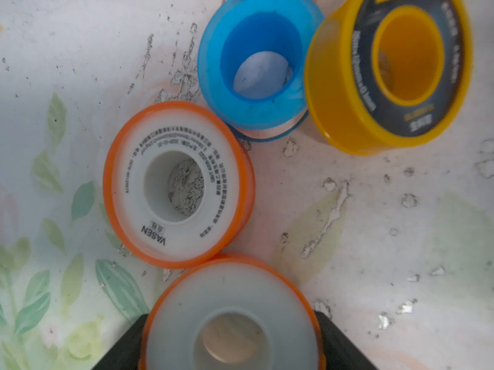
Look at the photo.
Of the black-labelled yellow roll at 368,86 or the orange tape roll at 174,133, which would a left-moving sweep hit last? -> the orange tape roll
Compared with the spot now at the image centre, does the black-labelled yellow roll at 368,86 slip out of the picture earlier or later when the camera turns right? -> later
